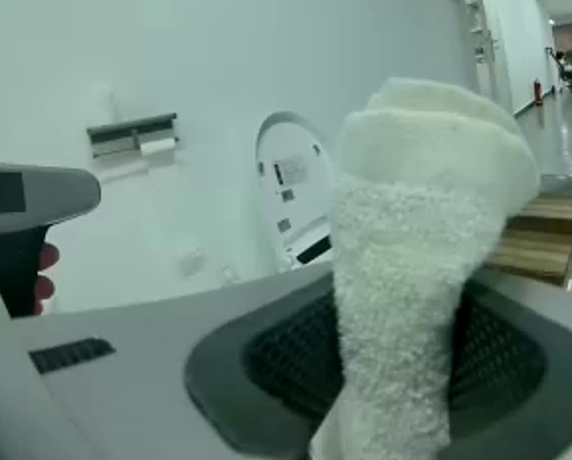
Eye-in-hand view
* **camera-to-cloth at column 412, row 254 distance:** 2.2 inches
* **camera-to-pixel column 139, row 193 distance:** 43.0 inches
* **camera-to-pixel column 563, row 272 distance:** 39.6 inches
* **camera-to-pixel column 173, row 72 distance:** 40.6 inches
